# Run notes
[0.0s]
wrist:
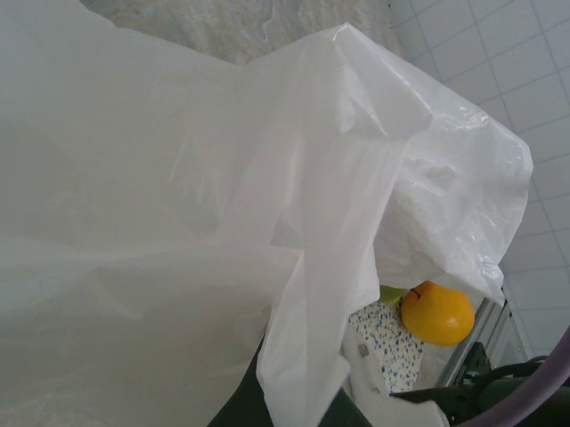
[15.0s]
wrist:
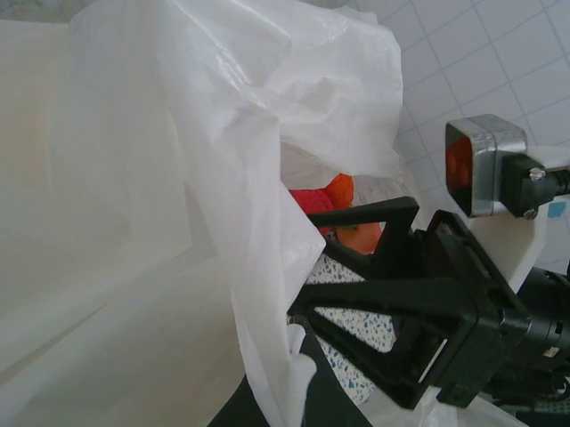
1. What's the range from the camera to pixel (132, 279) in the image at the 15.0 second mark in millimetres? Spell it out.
Two hundred thirty-four millimetres.
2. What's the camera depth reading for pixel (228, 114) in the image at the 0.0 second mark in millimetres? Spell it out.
Three hundred nine millimetres.
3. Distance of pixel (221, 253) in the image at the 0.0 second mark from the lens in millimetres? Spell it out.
Two hundred seventy-seven millimetres.
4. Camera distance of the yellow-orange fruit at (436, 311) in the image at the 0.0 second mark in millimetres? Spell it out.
Three hundred eighty-seven millimetres.
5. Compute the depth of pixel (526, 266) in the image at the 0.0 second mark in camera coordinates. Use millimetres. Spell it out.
Six hundred eighty millimetres.
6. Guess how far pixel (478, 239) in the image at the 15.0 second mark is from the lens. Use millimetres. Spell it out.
One hundred eighty-nine millimetres.
